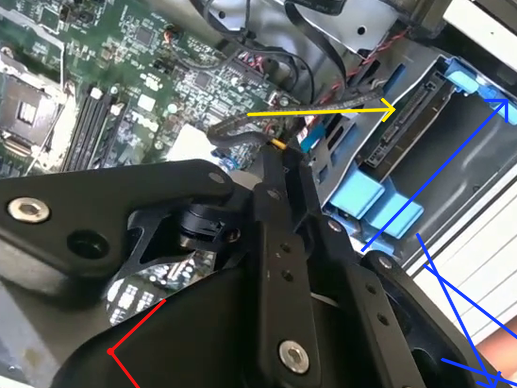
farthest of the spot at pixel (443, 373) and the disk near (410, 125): the disk near (410, 125)
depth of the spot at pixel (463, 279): 43.8 centimeters
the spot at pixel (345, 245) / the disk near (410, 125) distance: 11.4 centimeters
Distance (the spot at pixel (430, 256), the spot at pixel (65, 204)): 20.9 centimeters
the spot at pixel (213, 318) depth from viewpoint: 7.5 centimeters
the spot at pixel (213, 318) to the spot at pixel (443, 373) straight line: 6.0 centimeters
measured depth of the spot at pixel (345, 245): 11.7 centimeters
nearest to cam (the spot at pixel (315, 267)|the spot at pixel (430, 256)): the spot at pixel (315, 267)
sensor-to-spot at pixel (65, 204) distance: 7.5 centimeters
